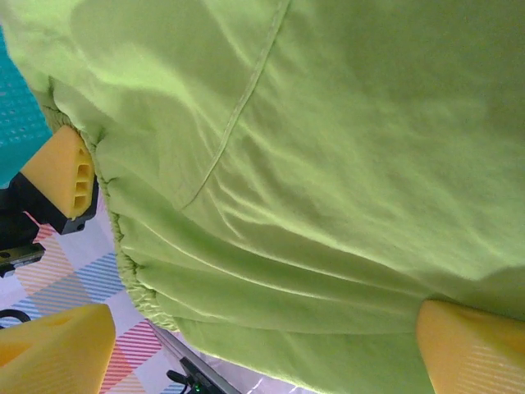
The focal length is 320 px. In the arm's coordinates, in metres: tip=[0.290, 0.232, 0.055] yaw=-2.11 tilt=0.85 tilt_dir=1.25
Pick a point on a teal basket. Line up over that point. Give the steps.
Teal basket: pixel (16, 115)
Going straight down, the gripper lands at: (337, 260)
Gap right in the picture: about -0.416 m
Gap up in the picture: about -0.050 m, ignoring height (the point only appears above the landing spot because of the viewpoint)
Picture right, in the arm's axes = (cos(yaw), sin(yaw)) = (cos(-2.11), sin(-2.11)) = (-0.513, -0.858)
Picture up, in the arm's axes = (-sin(yaw), cos(yaw)) = (0.858, -0.513)
Move = gap right * picture right + gap up * picture up = -0.416 * (-0.513, -0.858) + (-0.050) * (0.858, -0.513) = (0.171, 0.383) m
New position = tip + move = (0.290, 0.232) + (0.171, 0.383) = (0.461, 0.615) m
Distance to move = sqrt(0.171^2 + 0.383^2) = 0.419 m
Lined up already (within 0.02 m)? 0.419 >= 0.02, so no
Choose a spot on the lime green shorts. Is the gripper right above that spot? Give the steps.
Lime green shorts: pixel (328, 164)
Going straight down, the gripper lands at: (337, 260)
Gap right in the picture: about -0.007 m
Gap up in the picture: about 0.035 m
Picture right, in the arm's axes = (cos(yaw), sin(yaw)) = (cos(-2.11), sin(-2.11)) = (-0.513, -0.858)
Picture up, in the arm's axes = (-sin(yaw), cos(yaw)) = (0.858, -0.513)
Move = gap right * picture right + gap up * picture up = -0.007 * (-0.513, -0.858) + 0.035 * (0.858, -0.513) = (0.034, -0.012) m
New position = tip + move = (0.290, 0.232) + (0.034, -0.012) = (0.324, 0.220) m
Distance to move = sqrt(0.034^2 + (-0.012)^2) = 0.036 m
Lined up (within 0.02 m)? 0.036 >= 0.02, so no
